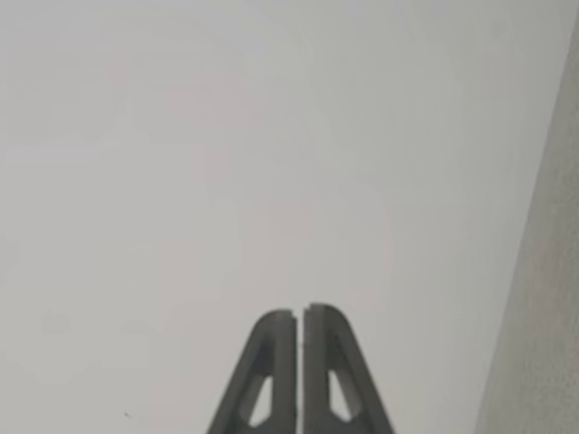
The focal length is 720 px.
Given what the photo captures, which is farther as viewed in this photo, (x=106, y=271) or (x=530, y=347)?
(x=106, y=271)

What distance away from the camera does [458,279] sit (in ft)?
2.089

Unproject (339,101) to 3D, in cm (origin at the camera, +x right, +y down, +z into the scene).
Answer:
(3.9, -9.0, 56.2)

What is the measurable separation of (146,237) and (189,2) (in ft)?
0.636

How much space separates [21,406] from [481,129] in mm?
478

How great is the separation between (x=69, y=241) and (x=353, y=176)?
0.789 ft

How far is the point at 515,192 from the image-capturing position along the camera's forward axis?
0.606 m

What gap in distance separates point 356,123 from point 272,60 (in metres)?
0.083

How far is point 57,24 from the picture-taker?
1.739 feet

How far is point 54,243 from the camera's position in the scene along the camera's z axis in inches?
23.48

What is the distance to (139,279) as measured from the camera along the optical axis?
2.010ft

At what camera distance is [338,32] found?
21.41 inches

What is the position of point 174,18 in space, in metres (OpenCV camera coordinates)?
(-0.086, -0.148, 0.530)

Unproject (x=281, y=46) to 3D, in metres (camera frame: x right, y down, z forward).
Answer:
(-0.007, -0.130, 0.544)

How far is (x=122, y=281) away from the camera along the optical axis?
61.2 centimetres

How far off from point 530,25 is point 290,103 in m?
0.197

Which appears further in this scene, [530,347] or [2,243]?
[2,243]

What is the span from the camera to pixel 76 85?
547 millimetres

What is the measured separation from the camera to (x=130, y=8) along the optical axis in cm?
52.6

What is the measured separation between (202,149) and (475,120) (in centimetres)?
22.1
